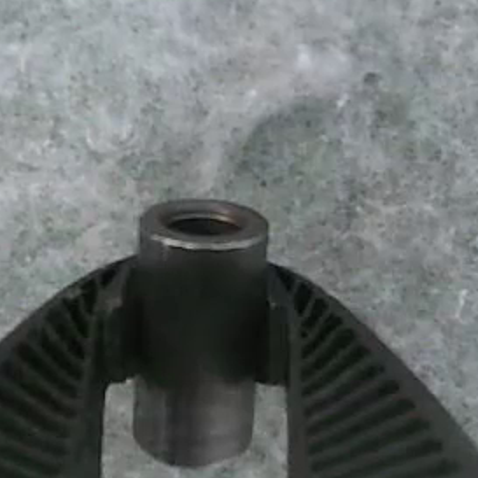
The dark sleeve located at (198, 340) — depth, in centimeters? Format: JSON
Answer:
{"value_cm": 11.0}
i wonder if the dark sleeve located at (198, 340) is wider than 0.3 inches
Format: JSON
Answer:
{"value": true}
